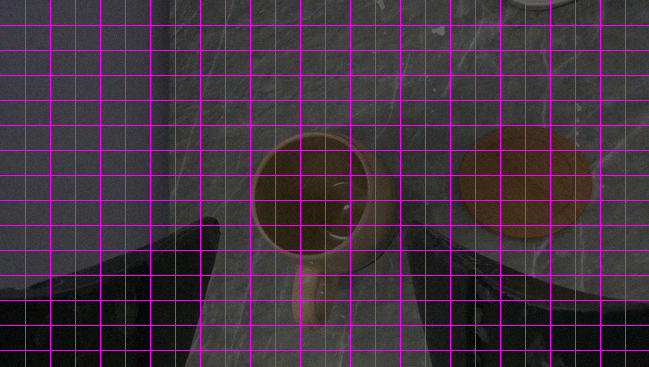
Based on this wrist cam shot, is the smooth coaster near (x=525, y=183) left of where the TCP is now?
No.
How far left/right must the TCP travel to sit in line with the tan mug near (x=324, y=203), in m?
0.006 meters right.
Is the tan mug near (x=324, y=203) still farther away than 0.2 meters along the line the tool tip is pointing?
No.
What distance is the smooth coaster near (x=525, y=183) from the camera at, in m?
0.250 meters.
